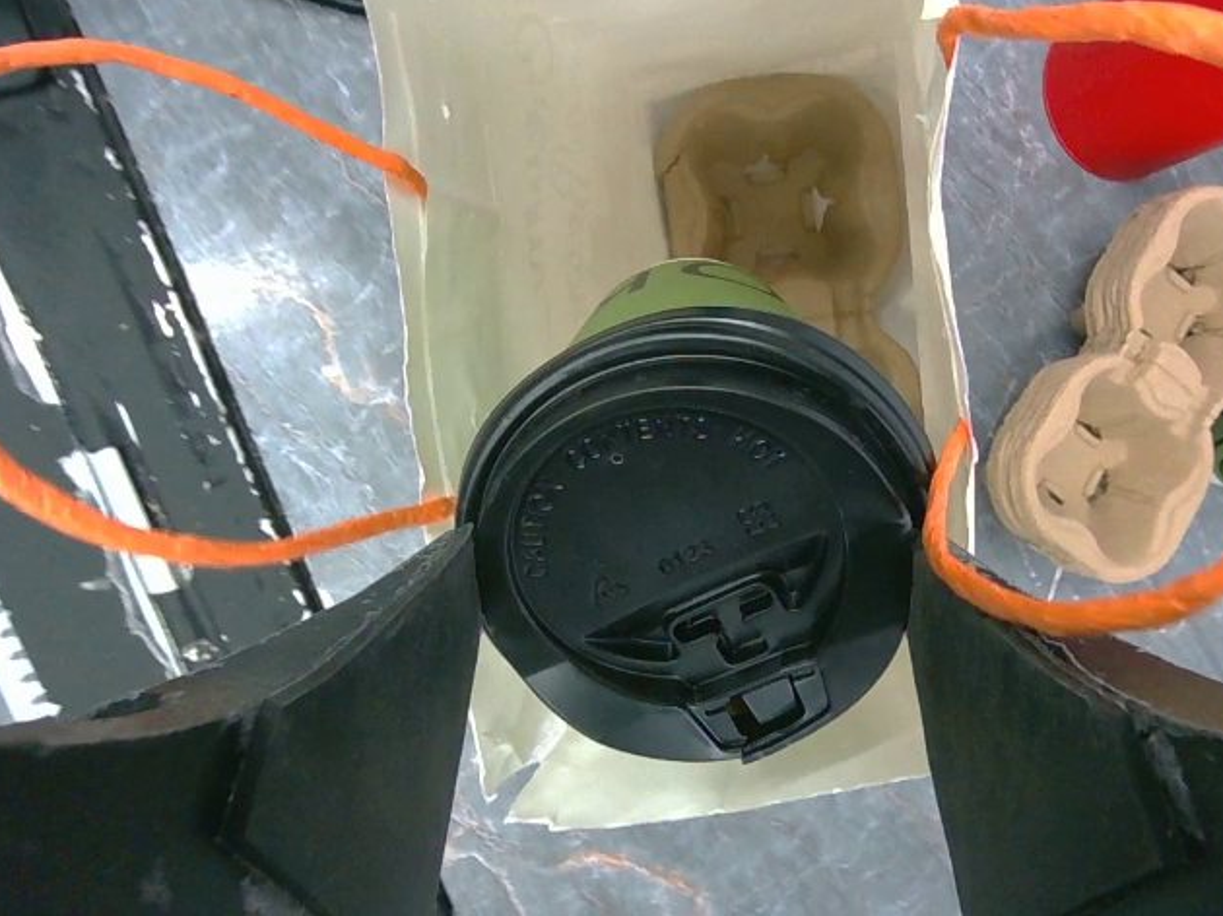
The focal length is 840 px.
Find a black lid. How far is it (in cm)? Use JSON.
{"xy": [699, 468], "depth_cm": 13.6}
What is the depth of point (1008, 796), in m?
0.10
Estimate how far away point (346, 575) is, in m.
0.40
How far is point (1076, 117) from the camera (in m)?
0.48
